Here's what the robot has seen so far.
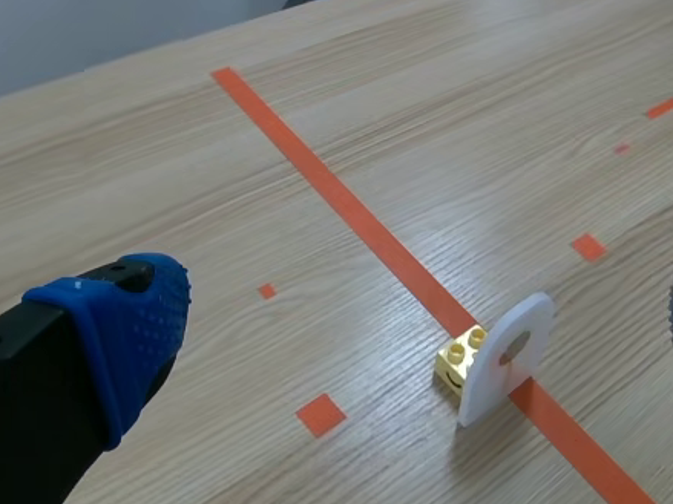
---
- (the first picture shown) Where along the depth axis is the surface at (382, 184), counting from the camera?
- 427 millimeters
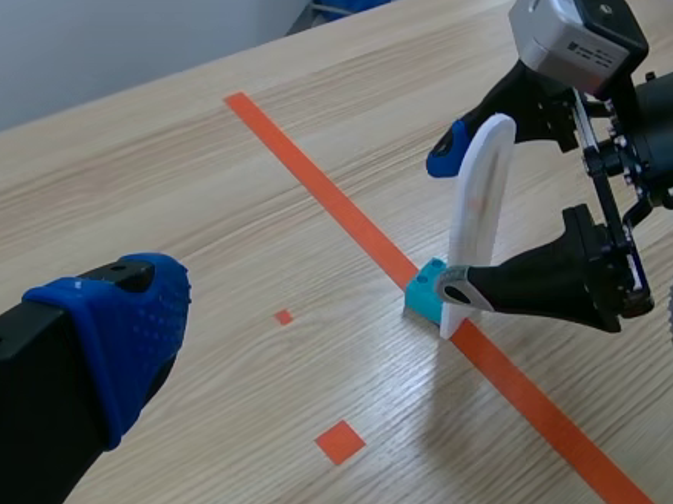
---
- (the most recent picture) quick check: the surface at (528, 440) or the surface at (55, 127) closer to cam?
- The surface at (528, 440)
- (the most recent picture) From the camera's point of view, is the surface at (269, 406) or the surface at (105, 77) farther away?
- The surface at (105, 77)
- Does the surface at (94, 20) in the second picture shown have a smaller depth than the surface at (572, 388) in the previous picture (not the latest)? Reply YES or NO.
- NO
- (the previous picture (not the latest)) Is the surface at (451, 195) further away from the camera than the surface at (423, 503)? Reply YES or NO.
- YES
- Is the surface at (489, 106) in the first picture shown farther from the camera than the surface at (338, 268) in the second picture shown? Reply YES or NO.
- YES
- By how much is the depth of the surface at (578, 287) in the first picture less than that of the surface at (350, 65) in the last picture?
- 179 millimeters
